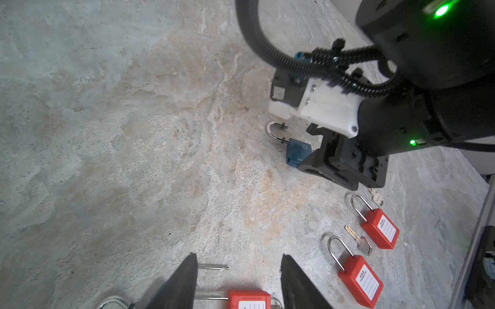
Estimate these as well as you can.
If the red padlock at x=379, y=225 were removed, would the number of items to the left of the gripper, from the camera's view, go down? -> No
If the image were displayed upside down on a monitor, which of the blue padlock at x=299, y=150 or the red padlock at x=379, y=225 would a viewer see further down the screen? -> The blue padlock
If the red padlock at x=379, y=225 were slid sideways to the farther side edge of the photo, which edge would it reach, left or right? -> Left
